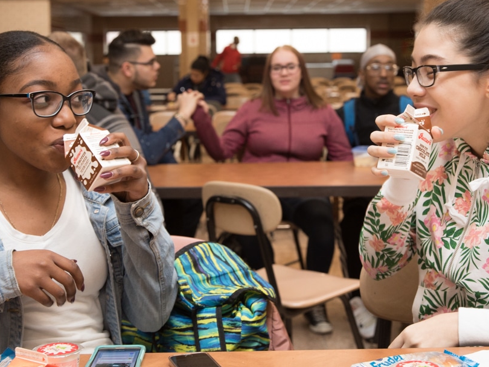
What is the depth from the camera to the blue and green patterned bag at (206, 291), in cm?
155.5
